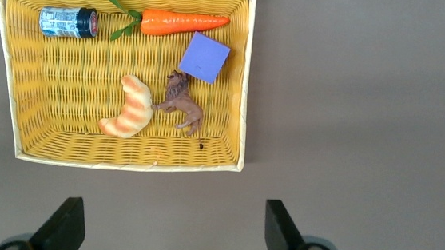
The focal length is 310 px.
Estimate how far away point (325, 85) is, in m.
0.533
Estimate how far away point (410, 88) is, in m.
0.528
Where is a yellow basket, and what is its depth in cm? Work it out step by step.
Location: (12, 84)
Edges: (8, 79), (248, 79)
Apparent span = 248 − 8 = 240 px
Physical span ≈ 38.2 cm
Depth = focal length × physical span ÷ apparent span = 310 × 38.2 ÷ 240 = 49.3 cm
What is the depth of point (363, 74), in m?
0.527
